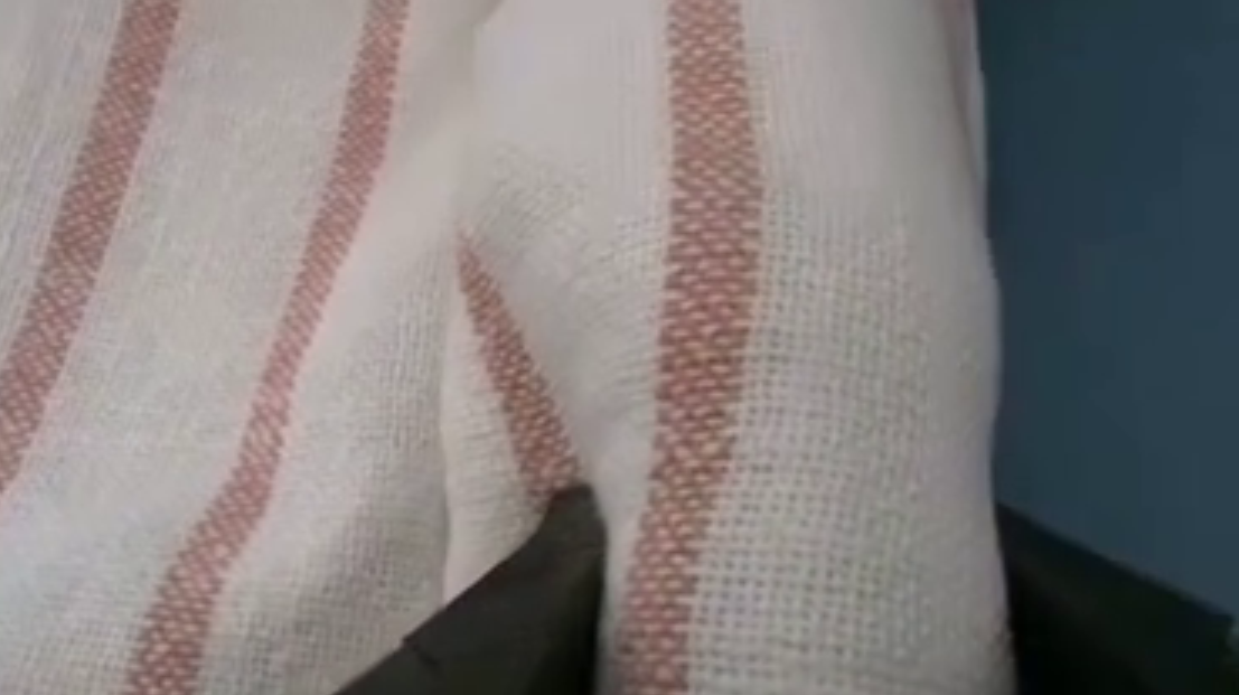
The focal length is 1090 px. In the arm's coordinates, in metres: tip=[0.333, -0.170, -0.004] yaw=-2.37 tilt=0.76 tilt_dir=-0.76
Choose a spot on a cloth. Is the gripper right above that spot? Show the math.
Cloth: at (418, 196)
Spot straight below the gripper: (771, 562)
Error right in the image ~ -0.045 m
Error up in the image ~ 0.055 m
Image right, in the arm's axes = (cos(yaw), sin(yaw)) = (cos(-2.37), sin(-2.37)) = (-0.717, -0.697)
Image up, in the arm's axes = (-sin(yaw), cos(yaw)) = (0.697, -0.717)
Move = error right * image right + error up * image up = -0.045 * (-0.717, -0.697) + 0.055 * (0.697, -0.717) = (0.071, -0.008) m
New position = tip + move = (0.333, -0.170) + (0.071, -0.008) = (0.404, -0.178) m
Distance to move = sqrt(0.071**2 + (-0.008)**2) = 0.071 m
Lined up (within 0.02 m)? 0.071 >= 0.02, so no
